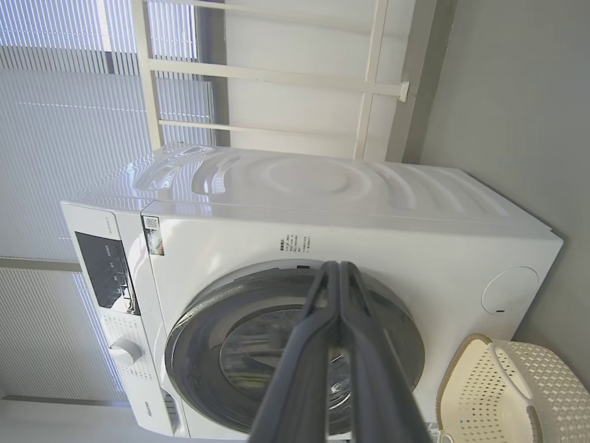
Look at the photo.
- farther from camera (point 538,196 vs point 26,90): point 26,90
- camera range to point 26,117 (cm): 116.7
- extra camera distance point 324,111 compared to point 475,424 (cm): 48.3
- nearer item, point 72,333 vs point 82,405: point 72,333
- point 82,405 to point 538,196 dist (cm): 259.5
